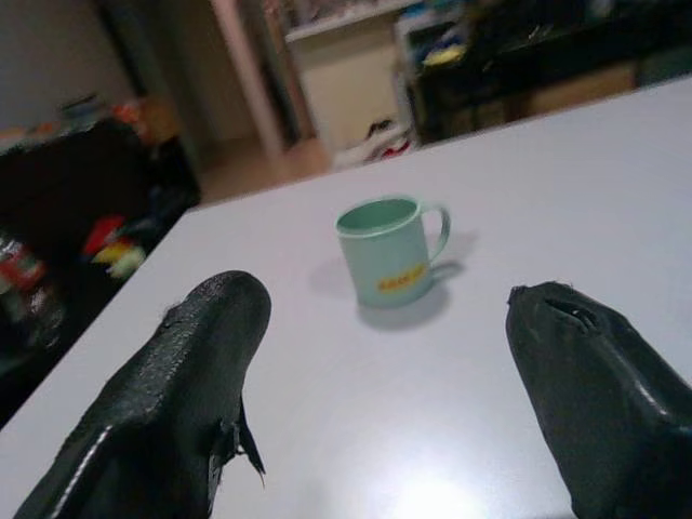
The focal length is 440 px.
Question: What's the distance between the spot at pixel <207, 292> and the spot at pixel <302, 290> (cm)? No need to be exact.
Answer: Approximately 38 cm.

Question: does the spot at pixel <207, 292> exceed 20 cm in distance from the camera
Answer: No

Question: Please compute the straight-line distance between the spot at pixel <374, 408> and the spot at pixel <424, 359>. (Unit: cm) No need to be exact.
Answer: It comes to 6 cm.

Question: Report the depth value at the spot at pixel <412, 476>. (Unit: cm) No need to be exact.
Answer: It's roughly 26 cm from the lens.

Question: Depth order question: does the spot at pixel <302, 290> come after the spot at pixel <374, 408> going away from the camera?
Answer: Yes

